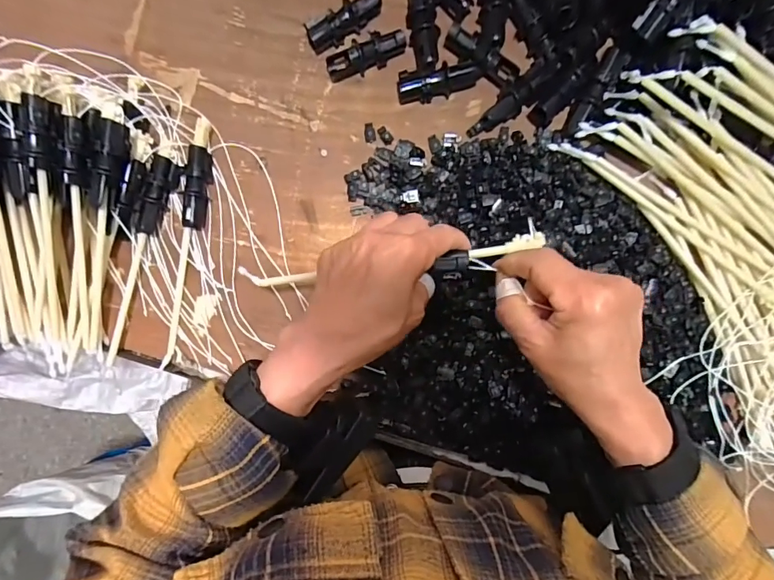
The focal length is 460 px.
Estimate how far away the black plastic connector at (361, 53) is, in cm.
38.9
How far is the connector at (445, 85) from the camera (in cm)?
38.6
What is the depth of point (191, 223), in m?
0.387
